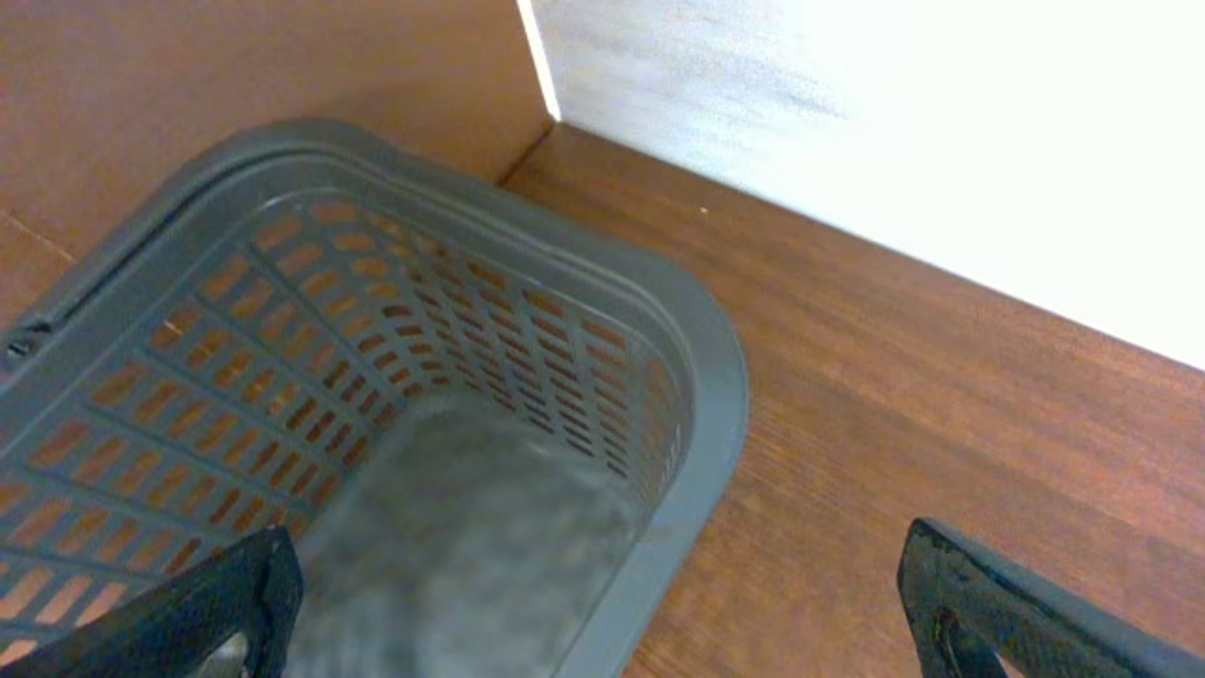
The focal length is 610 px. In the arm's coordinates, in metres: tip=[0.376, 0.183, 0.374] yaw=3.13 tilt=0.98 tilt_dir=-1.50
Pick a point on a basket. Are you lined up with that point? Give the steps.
Basket: pixel (701, 368)
Going straight down, the gripper lands at: (642, 620)
Gap right in the image ≈ 0.023 m
Gap up in the image ≈ 0.080 m
Image right, in the arm's axes = (cos(yaw), sin(yaw)) = (cos(3.13), sin(3.13)) = (-1.000, 0.012)
Image up, in the arm's axes = (-sin(yaw), cos(yaw)) = (-0.012, -1.000)
Move = gap right × image right + gap up × image up = 0.023 × (-1.000, 0.012) + 0.080 × (-0.012, -1.000) = (-0.024, -0.080) m
New position = tip + move = (0.376, 0.183) + (-0.024, -0.080) = (0.352, 0.103) m
Distance to move = √((-0.024)² + (-0.080)²) = 0.084 m
Lined up (within 0.02 m)? 0.084 ≥ 0.02, so no
